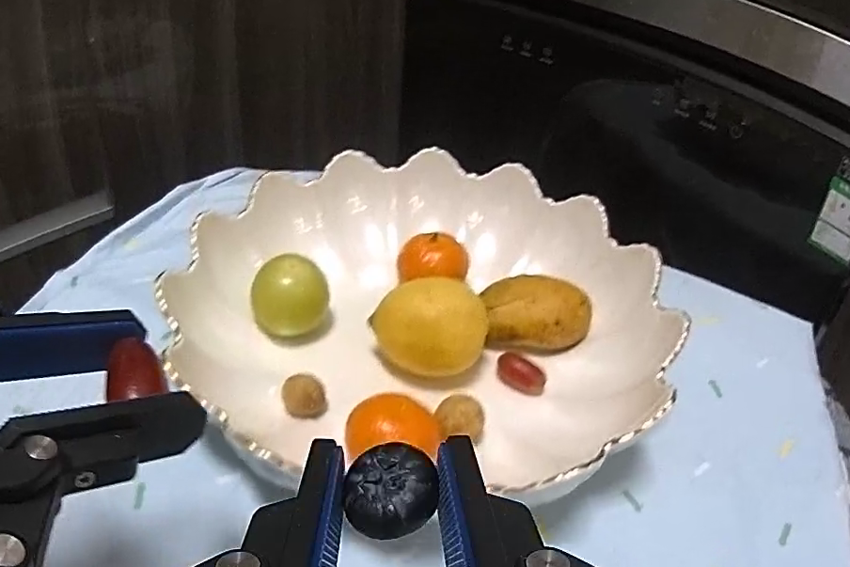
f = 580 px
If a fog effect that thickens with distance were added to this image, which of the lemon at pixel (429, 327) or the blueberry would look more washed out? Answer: the lemon
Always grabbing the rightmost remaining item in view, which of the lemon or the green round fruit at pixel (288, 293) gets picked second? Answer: the green round fruit
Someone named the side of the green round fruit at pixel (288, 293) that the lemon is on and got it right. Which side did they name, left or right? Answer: right
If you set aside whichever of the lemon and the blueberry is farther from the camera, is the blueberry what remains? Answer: yes
